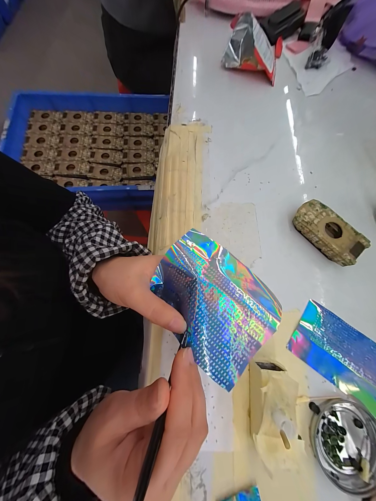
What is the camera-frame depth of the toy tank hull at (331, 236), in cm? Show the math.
Edges: (298, 208), (358, 257)
Physical size parallel to the image plane ≈ 11.3 cm
Size in pixels = √((358 - 298)² + (257 - 208)²) = 77 px
Focal length ≈ 170 px
Depth = focal length × physical size / size in pixels = 170 × 11.3 / 77 = 24.9 cm
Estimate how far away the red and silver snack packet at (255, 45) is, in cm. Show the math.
Edges: (249, 12), (234, 69)
Physical size parallel to the image plane ≈ 11.4 cm
Size in pixels = √((249 - 234)² + (69 - 12)²) = 59 px
Depth = focal length × physical size / size in pixels = 170 × 11.4 / 59 = 32.8 cm
